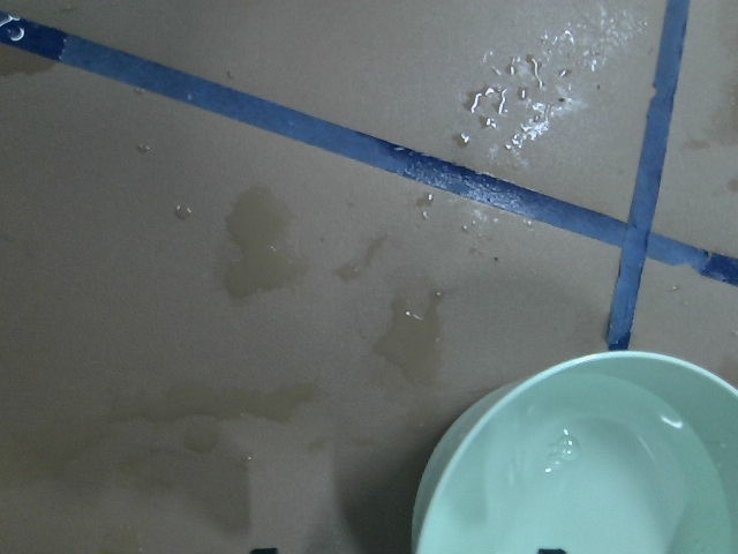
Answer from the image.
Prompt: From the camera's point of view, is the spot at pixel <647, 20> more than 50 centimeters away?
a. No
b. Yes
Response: a

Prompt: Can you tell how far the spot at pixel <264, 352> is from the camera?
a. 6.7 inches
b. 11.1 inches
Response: a

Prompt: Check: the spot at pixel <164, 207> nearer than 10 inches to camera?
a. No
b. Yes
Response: b

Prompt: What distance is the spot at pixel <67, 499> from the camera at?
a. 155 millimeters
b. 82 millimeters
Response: a

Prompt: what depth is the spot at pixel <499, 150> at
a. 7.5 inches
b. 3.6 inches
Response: a

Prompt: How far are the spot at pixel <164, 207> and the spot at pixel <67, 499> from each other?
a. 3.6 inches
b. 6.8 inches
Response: a

